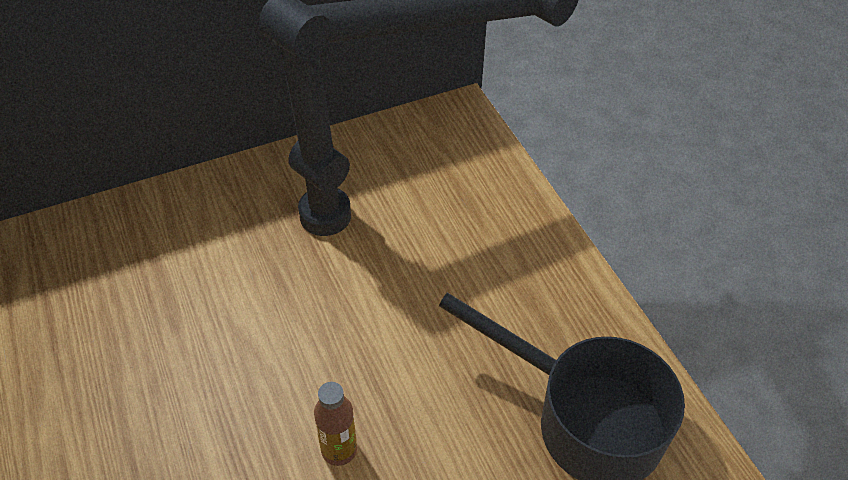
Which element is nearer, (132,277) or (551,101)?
(132,277)

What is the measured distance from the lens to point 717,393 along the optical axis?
1.998 metres

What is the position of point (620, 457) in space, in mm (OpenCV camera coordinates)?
(233, 258, 1025)

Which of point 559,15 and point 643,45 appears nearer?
point 559,15

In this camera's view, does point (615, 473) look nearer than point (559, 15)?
Yes

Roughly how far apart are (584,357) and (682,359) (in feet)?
3.254

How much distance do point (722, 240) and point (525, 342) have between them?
4.438 feet

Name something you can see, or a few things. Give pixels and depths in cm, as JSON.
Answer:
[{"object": "bottle", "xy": [335, 425], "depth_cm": 103.2}]

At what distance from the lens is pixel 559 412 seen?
1.161m

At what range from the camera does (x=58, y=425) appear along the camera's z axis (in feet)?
3.761

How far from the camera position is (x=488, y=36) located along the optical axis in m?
2.828

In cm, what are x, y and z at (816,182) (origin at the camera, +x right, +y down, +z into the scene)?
(110.3, -16.2, 242.6)

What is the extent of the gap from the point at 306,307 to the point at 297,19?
43.0cm

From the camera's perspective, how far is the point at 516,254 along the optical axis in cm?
133.7

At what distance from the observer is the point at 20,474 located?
1.103 m

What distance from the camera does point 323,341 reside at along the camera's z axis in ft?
4.047

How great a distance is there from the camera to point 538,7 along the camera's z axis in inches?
46.94

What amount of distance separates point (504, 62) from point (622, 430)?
1.797m
